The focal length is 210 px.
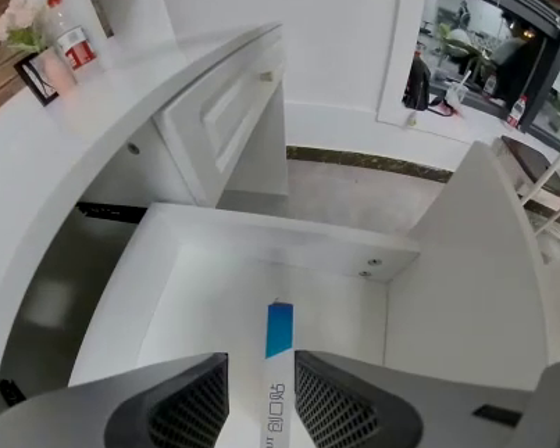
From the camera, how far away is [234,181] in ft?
3.559

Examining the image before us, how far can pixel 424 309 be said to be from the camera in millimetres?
156

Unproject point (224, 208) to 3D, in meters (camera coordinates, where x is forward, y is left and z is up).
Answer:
(1.089, 0.295, 0.084)

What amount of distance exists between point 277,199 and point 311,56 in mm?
701

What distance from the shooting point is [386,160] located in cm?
111.6

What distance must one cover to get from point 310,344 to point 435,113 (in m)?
1.172

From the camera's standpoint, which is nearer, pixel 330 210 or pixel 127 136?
pixel 127 136

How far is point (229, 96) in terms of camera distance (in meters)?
0.271

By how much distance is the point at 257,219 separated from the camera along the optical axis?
20.7 centimetres

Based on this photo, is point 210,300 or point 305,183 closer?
point 210,300

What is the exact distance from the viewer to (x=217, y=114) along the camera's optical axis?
245 mm

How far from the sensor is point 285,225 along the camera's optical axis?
0.667 ft

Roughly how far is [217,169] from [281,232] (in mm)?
133

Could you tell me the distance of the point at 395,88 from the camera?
81.1cm

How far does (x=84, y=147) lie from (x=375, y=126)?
1173mm

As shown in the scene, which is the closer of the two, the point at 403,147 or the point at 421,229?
the point at 421,229

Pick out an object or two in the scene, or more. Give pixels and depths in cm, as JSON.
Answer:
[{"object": "open white drawer", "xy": [189, 305], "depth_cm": 23.0}]

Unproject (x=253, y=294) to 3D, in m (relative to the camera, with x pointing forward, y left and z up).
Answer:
(0.239, 0.031, -0.085)
